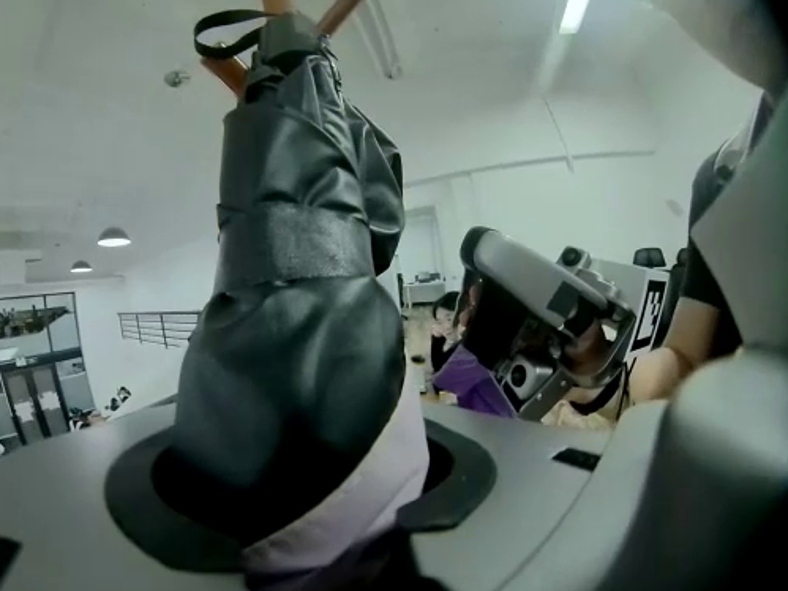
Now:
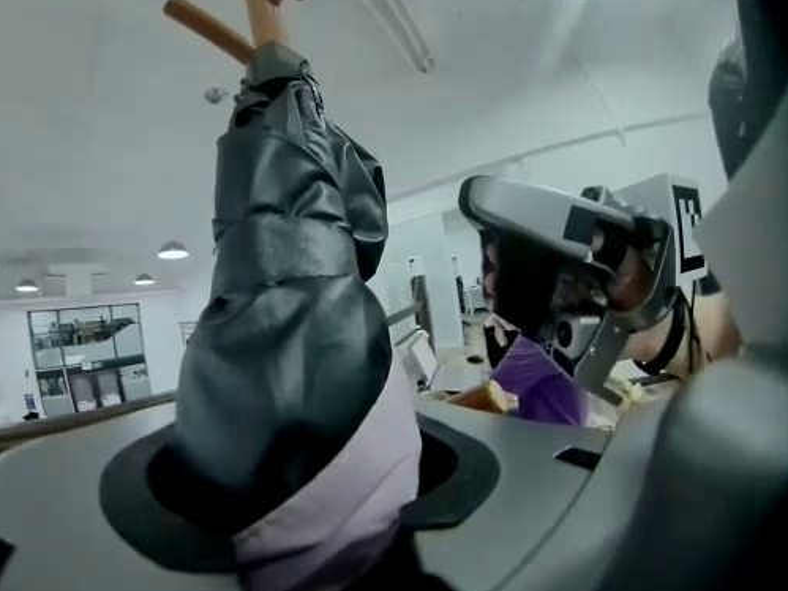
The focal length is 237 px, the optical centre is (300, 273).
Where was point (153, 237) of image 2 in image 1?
[95, 222]
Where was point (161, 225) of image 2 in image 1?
[105, 209]
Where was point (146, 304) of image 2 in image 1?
[82, 293]
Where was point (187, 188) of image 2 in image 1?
[132, 170]
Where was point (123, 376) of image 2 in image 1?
[60, 372]
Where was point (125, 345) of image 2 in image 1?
[60, 337]
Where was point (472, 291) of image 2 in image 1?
[411, 287]
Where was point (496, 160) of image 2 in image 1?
[446, 173]
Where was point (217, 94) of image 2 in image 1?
[178, 77]
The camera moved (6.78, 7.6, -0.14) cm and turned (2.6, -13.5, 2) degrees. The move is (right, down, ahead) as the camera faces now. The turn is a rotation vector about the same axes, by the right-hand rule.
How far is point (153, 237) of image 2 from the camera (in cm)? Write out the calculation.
Same point in image 1: (95, 222)
Lens distortion: too large to triangulate
Depth: about 510.3 cm
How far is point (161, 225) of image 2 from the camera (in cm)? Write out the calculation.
Same point in image 1: (105, 209)
Lens distortion: too large to triangulate
Depth: about 470.6 cm
